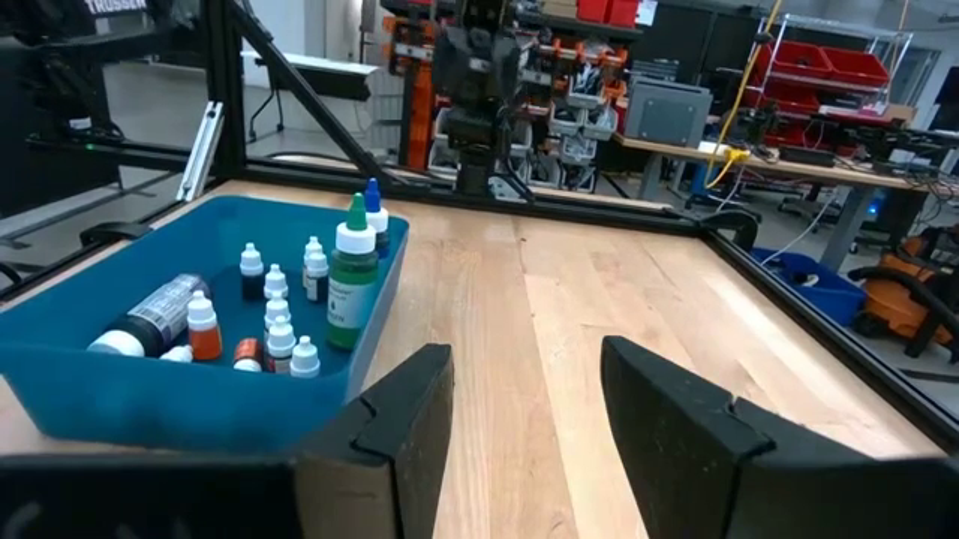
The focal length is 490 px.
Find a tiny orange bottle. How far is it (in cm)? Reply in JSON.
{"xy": [201, 315], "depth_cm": 31.3}
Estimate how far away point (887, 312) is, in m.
2.316
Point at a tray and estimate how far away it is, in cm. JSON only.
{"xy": [98, 397], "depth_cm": 23.2}
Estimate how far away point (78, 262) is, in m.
0.433
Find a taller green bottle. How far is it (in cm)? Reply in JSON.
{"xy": [354, 261], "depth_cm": 34.5}
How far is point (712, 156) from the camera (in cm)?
219.0
